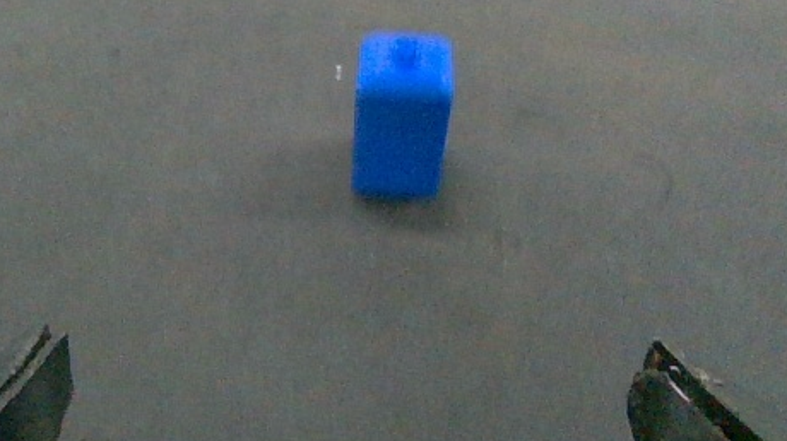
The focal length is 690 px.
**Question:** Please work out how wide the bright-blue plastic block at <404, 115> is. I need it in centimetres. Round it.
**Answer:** About 4 cm

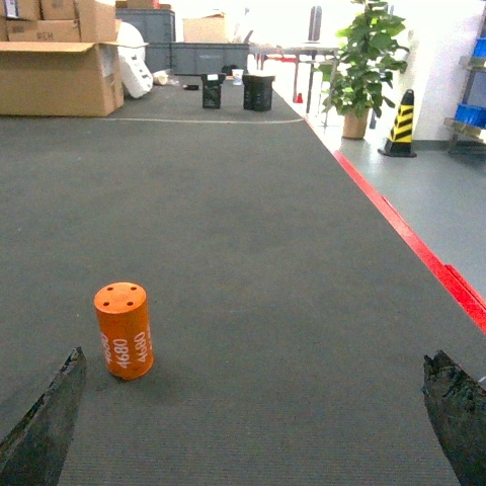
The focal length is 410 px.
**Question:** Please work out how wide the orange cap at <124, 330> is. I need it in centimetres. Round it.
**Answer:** About 4 cm

